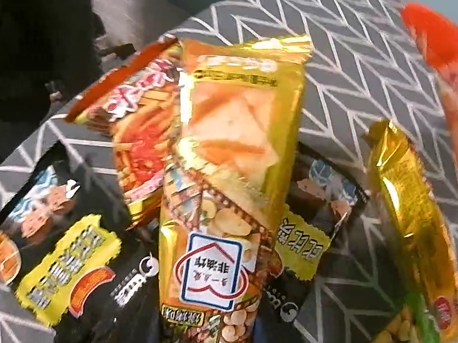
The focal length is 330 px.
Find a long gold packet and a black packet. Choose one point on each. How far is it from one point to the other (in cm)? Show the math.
Long gold packet: pixel (227, 176), depth ≈ 9.8 cm
Black packet: pixel (65, 250), depth ≈ 15.7 cm
Offset across the image ≈ 8.4 cm
Depth offset = 15.7 - 9.8 = 5.9 cm
Total distance = √(offset across the image² + depth offset²) = √(8.4² + 5.9²) = 10.3 cm
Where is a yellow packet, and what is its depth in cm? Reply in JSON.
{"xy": [394, 168], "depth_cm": 16.2}
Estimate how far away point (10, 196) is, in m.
0.188
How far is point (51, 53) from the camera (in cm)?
39.3
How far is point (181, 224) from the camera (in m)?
0.101
